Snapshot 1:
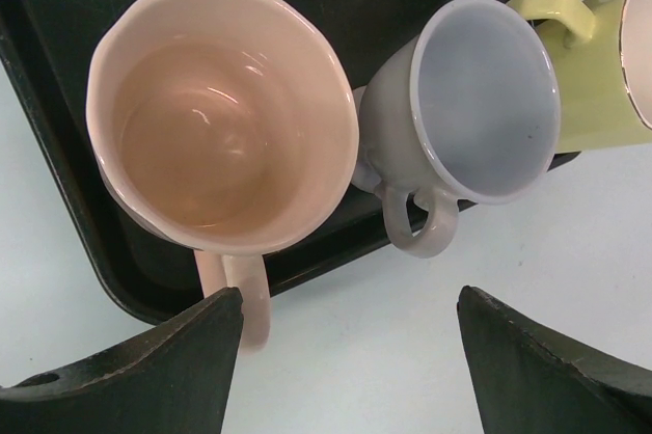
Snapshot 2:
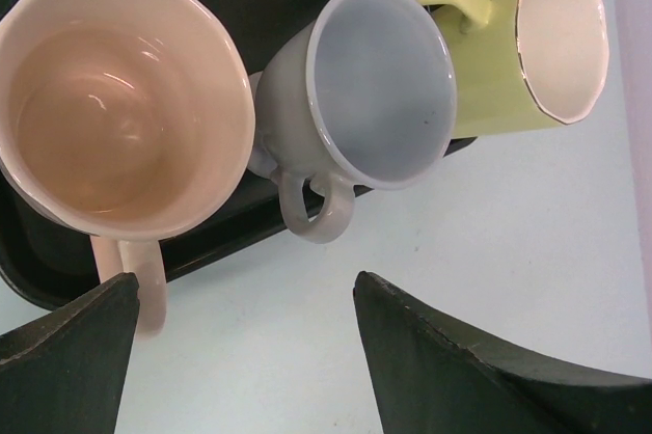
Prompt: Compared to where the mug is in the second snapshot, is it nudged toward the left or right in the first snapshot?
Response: right

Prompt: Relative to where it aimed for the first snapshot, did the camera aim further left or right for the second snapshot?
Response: right

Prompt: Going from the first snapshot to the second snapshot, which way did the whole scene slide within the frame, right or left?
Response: left

